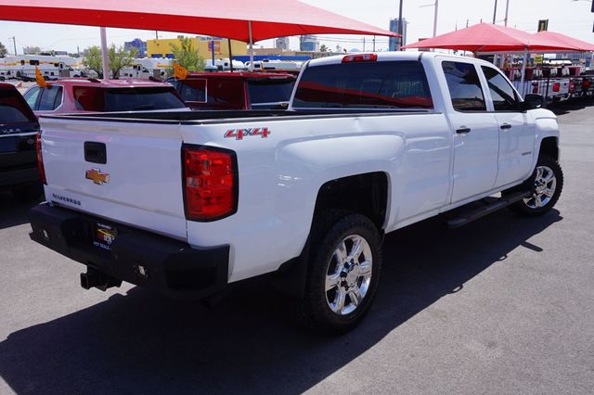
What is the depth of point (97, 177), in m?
3.014
